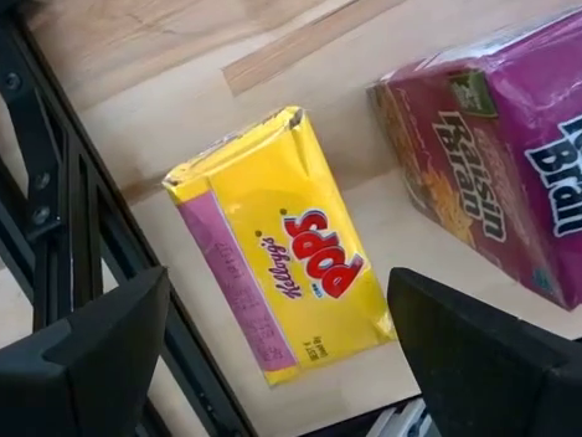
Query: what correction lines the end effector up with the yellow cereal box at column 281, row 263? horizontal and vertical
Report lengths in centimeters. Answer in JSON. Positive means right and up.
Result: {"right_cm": -0.1, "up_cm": 0.4}
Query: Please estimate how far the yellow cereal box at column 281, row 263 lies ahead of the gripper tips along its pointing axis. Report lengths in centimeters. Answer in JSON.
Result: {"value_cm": 0.7}
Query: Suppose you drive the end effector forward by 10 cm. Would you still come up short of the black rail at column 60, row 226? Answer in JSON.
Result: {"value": false}
